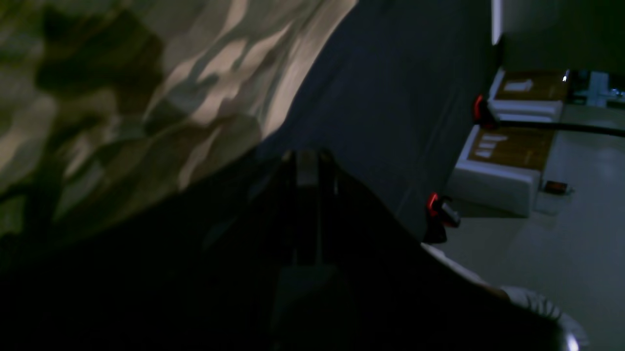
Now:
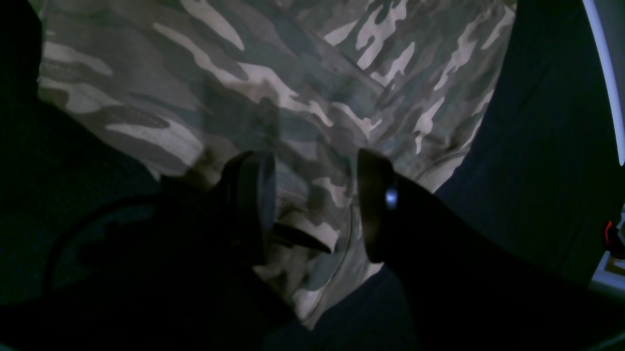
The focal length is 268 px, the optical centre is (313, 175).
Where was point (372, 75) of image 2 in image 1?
out of view
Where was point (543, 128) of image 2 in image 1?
out of view
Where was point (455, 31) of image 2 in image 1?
out of view
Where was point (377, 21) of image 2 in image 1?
out of view
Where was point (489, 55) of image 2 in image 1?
out of view
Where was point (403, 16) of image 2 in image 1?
out of view
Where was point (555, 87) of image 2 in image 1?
out of view
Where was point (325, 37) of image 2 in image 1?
out of view
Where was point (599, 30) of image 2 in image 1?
out of view
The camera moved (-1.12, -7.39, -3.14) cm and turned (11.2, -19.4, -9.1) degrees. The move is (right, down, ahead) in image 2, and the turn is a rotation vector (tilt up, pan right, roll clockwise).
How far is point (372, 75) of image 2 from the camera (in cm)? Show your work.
In image 1: out of view, so can't triangulate
Depth ≈ 21.1 cm
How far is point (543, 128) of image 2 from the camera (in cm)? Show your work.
In image 1: out of view, so can't triangulate
Depth ≈ 33.0 cm
